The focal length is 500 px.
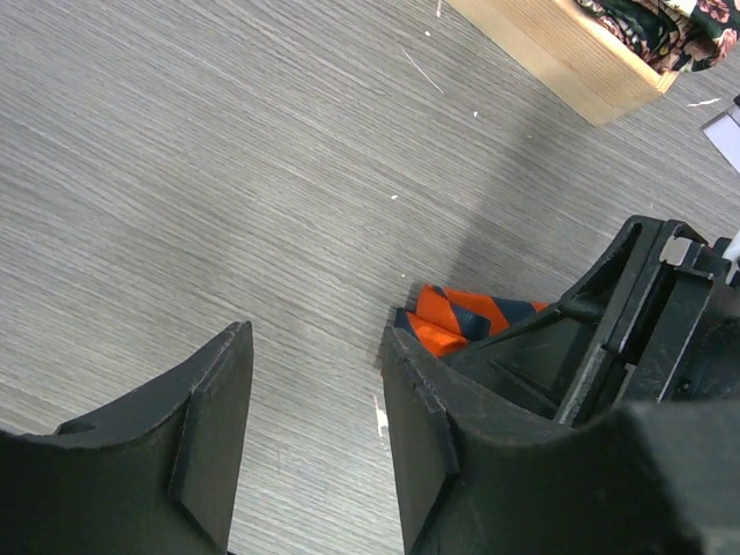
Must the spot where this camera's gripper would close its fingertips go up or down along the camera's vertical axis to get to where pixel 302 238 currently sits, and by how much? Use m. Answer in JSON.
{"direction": "up", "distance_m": 0.041}

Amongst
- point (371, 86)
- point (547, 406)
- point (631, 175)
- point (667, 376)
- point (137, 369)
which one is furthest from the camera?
point (631, 175)

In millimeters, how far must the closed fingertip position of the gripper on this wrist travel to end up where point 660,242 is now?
120

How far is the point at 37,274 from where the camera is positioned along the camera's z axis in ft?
0.807

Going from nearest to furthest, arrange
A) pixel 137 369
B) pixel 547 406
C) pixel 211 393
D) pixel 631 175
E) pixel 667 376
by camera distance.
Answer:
1. pixel 211 393
2. pixel 667 376
3. pixel 547 406
4. pixel 137 369
5. pixel 631 175

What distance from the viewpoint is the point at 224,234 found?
269 mm

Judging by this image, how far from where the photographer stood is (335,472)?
0.913 ft

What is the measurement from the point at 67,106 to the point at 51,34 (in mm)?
41

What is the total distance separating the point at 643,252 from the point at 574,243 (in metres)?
0.143

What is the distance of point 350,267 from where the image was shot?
0.935 ft

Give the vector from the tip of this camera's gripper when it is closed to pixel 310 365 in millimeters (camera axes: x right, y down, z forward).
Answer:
(-17, 31, 129)

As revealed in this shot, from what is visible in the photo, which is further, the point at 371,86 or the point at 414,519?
the point at 371,86

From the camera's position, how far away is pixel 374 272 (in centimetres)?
28.8

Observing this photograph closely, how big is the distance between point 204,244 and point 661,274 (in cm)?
21.0

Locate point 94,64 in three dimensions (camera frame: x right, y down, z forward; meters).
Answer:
(-0.149, -0.116, 0.257)

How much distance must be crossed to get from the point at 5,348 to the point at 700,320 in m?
0.302

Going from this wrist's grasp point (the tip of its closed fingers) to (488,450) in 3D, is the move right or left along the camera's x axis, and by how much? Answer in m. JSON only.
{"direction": "right", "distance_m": 0.030}

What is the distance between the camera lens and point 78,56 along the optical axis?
0.255 m

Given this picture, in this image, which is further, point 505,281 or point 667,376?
point 505,281

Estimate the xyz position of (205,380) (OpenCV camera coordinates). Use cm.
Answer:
(-3.3, 2.1, 9.7)

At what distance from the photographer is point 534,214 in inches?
12.31

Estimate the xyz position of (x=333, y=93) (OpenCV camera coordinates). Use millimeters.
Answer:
(-21, -106, 287)

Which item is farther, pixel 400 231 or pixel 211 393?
pixel 400 231

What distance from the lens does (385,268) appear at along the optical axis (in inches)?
11.41

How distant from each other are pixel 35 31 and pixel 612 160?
343mm

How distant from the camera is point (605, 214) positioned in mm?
324
